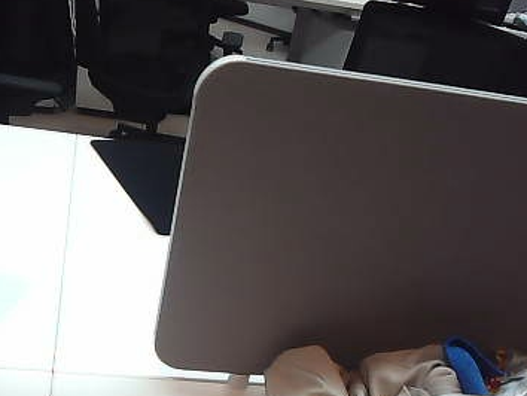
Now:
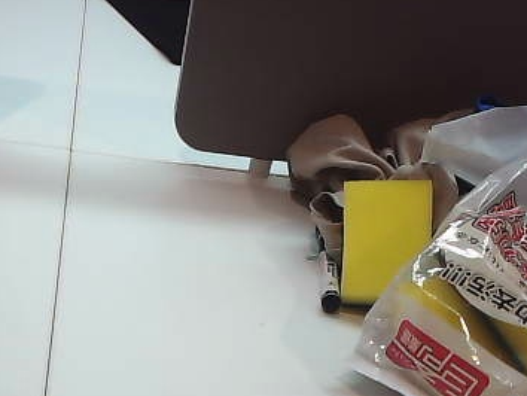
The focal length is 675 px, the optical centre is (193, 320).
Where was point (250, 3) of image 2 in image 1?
[224, 255]
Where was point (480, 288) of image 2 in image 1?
out of view
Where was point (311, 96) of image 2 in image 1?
[286, 326]
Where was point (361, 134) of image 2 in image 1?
[334, 371]
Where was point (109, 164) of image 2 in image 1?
[89, 387]
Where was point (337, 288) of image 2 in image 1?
out of view
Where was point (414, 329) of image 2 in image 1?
out of view
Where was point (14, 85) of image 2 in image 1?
out of view
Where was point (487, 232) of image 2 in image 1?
out of view
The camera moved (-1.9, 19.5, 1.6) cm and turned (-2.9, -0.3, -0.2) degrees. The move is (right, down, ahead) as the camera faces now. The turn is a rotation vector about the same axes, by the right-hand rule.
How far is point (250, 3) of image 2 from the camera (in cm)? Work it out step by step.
In image 1: (224, 255)
Lens distortion: small
With the camera's turn undone = (224, 255) rotated by (2.9, 0.3, 0.2) degrees = (228, 220)
Parallax in y = 220 - 3 = 217 px
Pixels from centre = 220 - 320 = -100 px
Depth = (focal length * move down - pixels from centre * move ahead) / parallax = (675 * 19.5 - (-100) * 1.6) / 217 = (13162.5 - (-160)) / 217 = 13322.5 / 217 = 61.4 cm
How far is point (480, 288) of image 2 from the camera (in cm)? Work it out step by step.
In image 1: out of view, so can't triangulate
Estimated depth: about 43.1 cm
